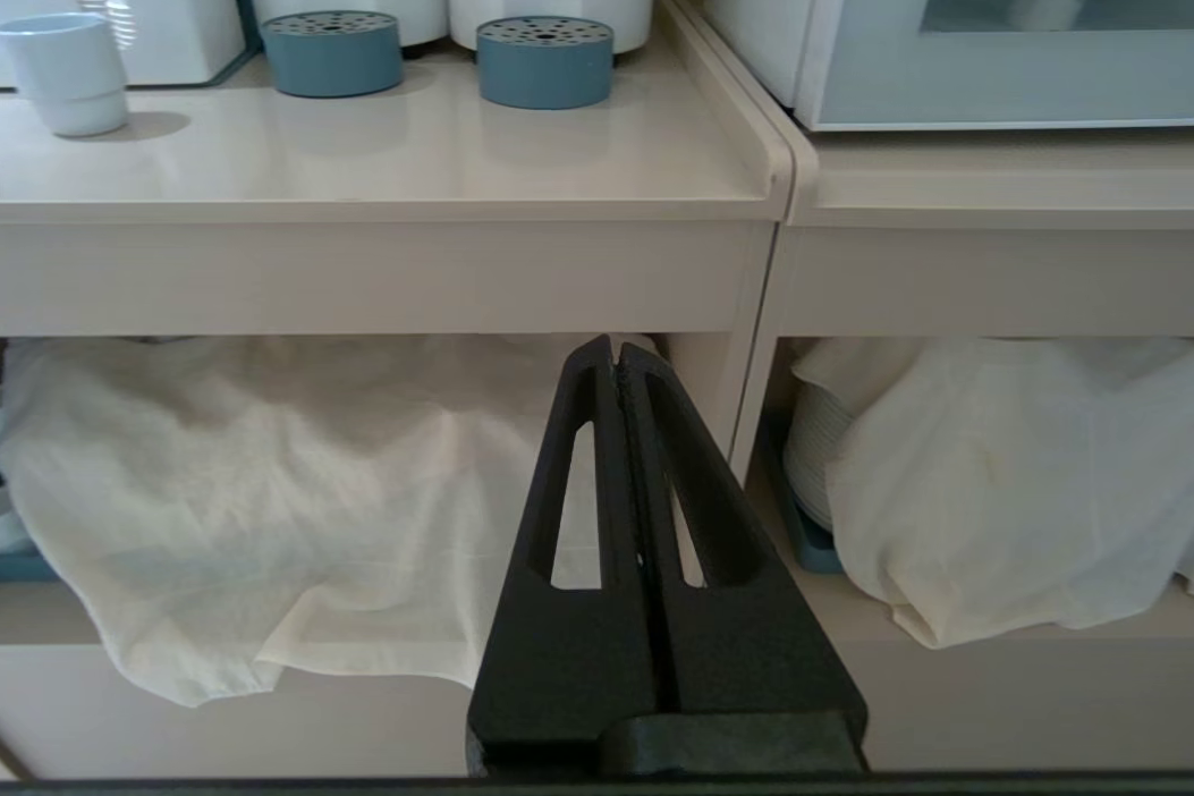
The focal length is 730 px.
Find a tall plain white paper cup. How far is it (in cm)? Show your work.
Pixel: (59, 45)
Edges: (18, 89), (119, 55)
Size in the image = √((119 − 18)² + (89 − 55)²) = 107 px
Real size ≈ 7.4 cm
Distance from the camera = focal length × real size ÷ size in the image = 730 × 7.4 ÷ 107 = 50.5 cm
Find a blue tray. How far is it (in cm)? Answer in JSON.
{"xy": [815, 553], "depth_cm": 84.2}
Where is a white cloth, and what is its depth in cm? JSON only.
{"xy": [271, 482], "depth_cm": 75.2}
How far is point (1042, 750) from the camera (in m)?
0.931
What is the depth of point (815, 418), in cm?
82.8
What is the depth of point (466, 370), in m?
0.776
